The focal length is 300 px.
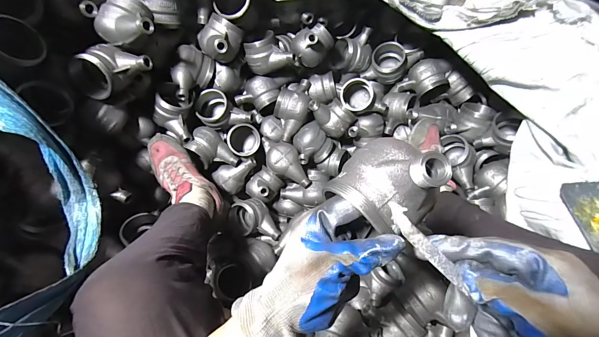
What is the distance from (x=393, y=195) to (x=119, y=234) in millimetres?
598

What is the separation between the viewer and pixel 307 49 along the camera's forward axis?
2.234 ft

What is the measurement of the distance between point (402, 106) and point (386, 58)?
135 millimetres

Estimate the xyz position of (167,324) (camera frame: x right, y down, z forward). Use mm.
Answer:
(-124, 146, 285)

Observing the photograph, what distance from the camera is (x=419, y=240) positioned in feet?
0.771

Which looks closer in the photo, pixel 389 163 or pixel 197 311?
pixel 389 163

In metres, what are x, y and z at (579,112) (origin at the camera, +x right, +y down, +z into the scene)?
(0.429, -0.086, 0.464)

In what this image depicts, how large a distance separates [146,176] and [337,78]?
1.762ft

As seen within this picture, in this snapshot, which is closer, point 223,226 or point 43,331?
point 43,331

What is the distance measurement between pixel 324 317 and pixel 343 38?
0.682 metres

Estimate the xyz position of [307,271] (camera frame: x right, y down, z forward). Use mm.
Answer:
(6, 76, 224)

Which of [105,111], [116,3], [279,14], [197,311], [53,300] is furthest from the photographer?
[279,14]

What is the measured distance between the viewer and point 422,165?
0.207 meters

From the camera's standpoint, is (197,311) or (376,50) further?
(376,50)

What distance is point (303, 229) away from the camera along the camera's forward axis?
250 millimetres

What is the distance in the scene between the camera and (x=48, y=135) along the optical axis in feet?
1.356

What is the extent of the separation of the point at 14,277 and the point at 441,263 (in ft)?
2.042

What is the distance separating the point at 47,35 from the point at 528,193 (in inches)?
32.64

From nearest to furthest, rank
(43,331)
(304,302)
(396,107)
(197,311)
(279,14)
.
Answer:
(304,302), (197,311), (43,331), (279,14), (396,107)

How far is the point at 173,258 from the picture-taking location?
1.127 feet

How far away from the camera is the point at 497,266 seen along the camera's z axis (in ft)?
0.724

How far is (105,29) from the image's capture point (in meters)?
0.514

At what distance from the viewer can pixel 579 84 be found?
0.467m
